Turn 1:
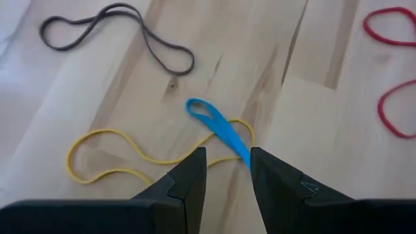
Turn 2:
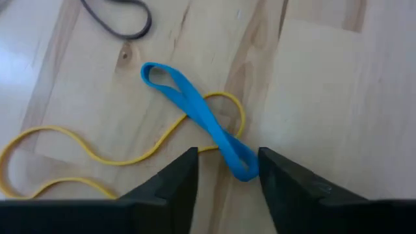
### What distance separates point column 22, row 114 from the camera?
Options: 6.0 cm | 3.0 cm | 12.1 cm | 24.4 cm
12.1 cm

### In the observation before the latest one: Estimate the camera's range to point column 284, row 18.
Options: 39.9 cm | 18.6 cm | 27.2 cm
18.6 cm

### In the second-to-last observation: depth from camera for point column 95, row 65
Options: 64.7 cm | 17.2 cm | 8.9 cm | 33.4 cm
17.2 cm

